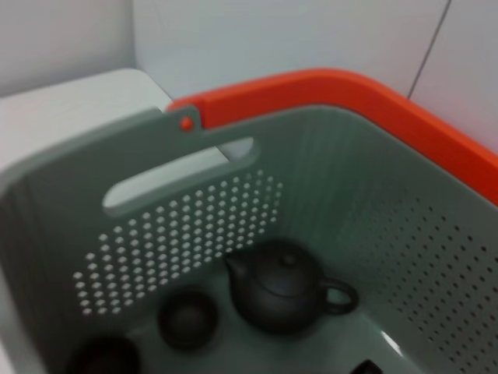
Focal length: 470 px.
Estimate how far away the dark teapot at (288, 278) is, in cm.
36.4
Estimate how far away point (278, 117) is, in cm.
32.0
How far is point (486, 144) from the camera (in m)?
0.289
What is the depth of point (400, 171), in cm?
31.8
